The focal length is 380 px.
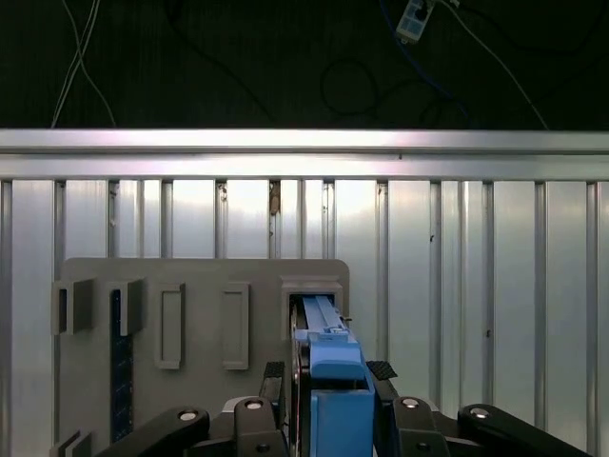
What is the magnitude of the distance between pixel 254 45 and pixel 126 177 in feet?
3.226

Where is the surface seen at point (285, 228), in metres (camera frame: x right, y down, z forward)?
(-0.012, -0.003, 0.281)

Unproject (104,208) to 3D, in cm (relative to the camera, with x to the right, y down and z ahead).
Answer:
(-14.7, -1.8, 27.9)

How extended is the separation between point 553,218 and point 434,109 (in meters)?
0.933

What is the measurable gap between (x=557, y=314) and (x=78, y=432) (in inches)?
14.25

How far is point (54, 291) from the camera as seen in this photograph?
247 millimetres

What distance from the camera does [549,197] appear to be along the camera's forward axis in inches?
11.10

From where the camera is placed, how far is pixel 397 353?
28.0 cm

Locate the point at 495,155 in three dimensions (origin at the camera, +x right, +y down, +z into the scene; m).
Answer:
(0.145, -0.058, 0.282)

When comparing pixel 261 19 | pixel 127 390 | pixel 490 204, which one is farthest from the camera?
pixel 261 19

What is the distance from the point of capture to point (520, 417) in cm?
28.0

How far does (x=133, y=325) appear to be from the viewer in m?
0.257

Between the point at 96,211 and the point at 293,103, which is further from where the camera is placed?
the point at 293,103

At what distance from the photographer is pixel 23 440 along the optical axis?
0.276 metres

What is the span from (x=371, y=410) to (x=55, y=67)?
137.4cm

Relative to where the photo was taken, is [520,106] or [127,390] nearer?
[127,390]

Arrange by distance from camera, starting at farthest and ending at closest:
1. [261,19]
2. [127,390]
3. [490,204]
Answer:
1. [261,19]
2. [490,204]
3. [127,390]

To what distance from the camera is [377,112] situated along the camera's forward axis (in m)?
1.119

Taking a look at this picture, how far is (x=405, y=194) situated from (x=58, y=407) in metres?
0.302

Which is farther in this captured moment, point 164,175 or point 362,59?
point 362,59

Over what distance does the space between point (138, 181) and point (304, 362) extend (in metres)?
0.210

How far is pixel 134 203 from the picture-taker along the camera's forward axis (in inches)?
11.00

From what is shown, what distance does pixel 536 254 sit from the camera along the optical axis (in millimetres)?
283
